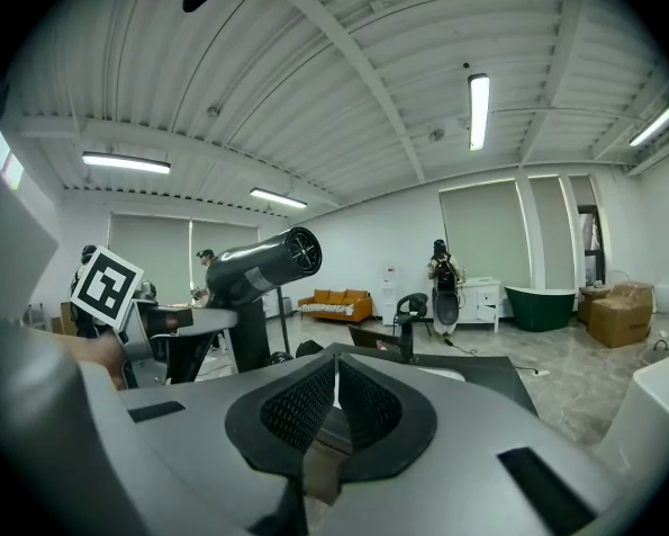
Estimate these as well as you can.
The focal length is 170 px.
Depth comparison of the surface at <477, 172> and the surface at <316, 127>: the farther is the surface at <477, 172>.
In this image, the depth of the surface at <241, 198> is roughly 3.2 m.
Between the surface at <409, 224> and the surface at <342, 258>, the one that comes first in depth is the surface at <409, 224>.
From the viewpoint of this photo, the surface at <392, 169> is 2.6 m away.
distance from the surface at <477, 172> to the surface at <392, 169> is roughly 1.6 m
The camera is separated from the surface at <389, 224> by 3.3 m.
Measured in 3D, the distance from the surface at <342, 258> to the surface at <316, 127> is 2.7 m.
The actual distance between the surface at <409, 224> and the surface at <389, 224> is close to 0.4 m.
